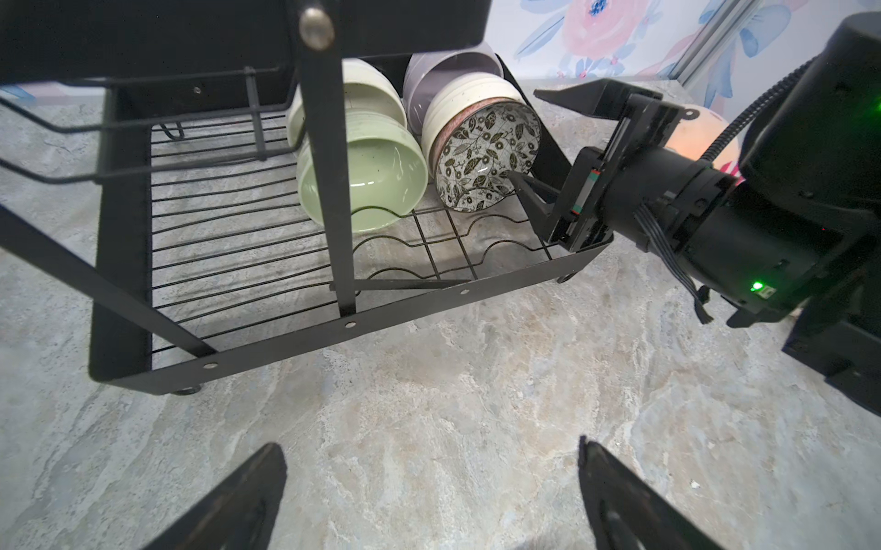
To line the tool tip up with the pale green bowl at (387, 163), do you move up or down in the image?
up
How much space is there between your fingertips and the black dish rack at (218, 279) (centimetres)? Leave out the unit.
28.4
What is the lateral distance, with direction, from the gripper tips to the pale green bowl (centimetres)?
left 4.5
Forward distance along the tool axis, fingertips to the pale green bowl (centimetres)? Leave out the unit.
24.6
